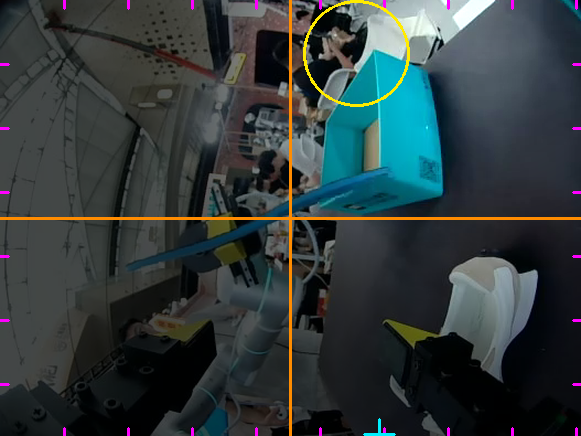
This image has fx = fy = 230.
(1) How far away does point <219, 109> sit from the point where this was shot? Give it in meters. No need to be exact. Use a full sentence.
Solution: The camera depth at point <219, 109> is 6.0 metres.
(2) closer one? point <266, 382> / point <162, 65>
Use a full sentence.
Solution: Of point <266, 382> and point <162, 65>, the one in front from the camera's view is point <266, 382>.
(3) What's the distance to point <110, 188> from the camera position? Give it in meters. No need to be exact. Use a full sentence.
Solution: Point <110, 188> appears at a camera distance of 4.5 metres.
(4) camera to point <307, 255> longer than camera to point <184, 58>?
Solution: No.
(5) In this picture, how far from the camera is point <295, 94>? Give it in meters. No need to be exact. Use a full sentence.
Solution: In this image, the depth of point <295, 94> is roughly 4.7 metres.
